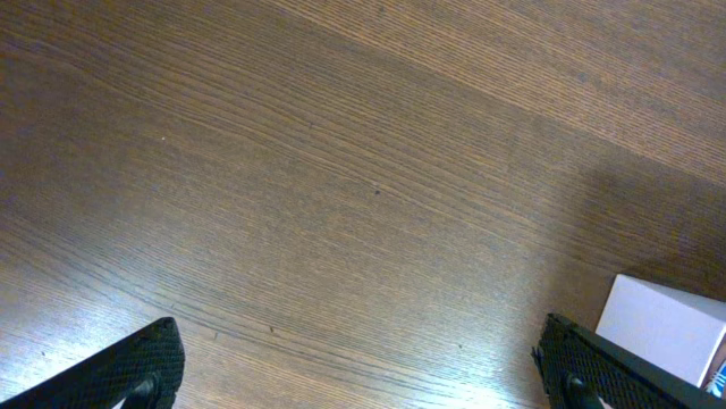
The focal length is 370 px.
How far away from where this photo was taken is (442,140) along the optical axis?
0.986 feet

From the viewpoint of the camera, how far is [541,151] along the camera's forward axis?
302 mm

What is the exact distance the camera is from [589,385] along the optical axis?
0.076m

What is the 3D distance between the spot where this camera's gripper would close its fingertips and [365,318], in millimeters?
232

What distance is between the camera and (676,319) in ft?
0.806

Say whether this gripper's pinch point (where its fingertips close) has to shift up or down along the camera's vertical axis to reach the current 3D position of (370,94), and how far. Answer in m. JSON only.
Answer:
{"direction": "up", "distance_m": 0.122}

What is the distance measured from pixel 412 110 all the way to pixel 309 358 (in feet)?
0.750

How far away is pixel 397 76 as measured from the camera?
0.294 metres

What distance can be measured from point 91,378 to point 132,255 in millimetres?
286

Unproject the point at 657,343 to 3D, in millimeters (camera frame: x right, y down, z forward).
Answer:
(204, 96, 254)

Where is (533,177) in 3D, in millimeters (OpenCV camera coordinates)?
(140, -23, 305)

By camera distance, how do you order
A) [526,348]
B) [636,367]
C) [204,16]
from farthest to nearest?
[526,348] > [204,16] > [636,367]

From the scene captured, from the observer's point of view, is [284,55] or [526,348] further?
[526,348]

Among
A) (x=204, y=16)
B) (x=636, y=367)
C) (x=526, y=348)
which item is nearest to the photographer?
(x=636, y=367)

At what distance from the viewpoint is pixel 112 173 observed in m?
0.300

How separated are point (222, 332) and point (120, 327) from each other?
89 mm

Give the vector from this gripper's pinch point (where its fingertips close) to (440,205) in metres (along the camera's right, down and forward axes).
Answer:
(0.064, -0.034, 0.212)

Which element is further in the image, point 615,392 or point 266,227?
point 266,227

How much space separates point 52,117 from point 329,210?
0.773ft

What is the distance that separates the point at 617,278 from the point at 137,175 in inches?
16.25

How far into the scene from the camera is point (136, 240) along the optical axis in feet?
1.007

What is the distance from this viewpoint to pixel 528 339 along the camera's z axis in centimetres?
32.2

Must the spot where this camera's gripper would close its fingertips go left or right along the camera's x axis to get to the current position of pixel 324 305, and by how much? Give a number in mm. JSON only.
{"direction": "left", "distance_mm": 33}

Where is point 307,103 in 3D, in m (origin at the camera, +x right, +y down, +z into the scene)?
(-0.046, -0.081, 0.296)

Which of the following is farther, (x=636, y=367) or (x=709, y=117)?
(x=709, y=117)

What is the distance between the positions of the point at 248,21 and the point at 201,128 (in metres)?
0.093

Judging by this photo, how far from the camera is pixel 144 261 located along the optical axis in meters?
0.309
